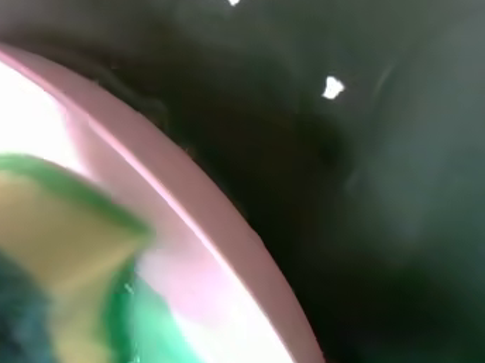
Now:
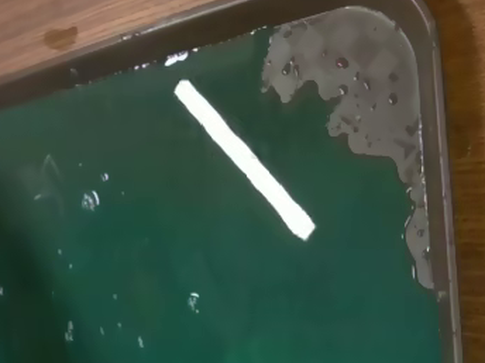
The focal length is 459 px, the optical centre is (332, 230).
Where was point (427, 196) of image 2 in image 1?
out of view
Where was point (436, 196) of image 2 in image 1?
out of view
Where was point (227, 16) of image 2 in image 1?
out of view
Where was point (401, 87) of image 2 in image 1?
out of view
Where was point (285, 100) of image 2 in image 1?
out of view
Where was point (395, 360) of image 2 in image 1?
out of view
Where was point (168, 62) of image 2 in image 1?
out of view
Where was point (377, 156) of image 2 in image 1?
out of view
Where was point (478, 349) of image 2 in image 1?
out of view
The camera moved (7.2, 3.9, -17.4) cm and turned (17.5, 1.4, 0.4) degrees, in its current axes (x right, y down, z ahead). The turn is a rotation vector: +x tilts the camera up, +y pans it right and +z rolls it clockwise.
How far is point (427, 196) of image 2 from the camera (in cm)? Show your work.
In image 1: out of view, so can't triangulate
Depth by eye ≈ 20.1 cm
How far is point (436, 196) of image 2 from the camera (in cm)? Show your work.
In image 1: out of view, so can't triangulate
Depth by eye ≈ 19.9 cm
